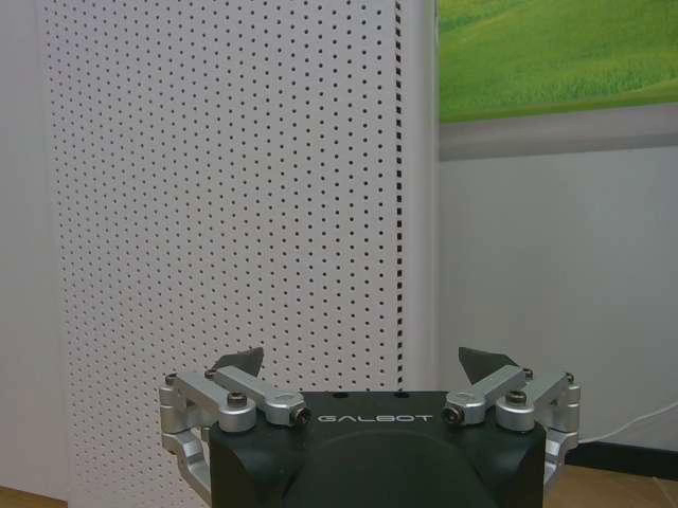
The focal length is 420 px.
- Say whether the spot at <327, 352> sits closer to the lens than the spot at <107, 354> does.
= Yes.
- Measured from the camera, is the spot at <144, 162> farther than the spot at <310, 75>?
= Yes.
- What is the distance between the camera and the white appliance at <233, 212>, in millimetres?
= 522
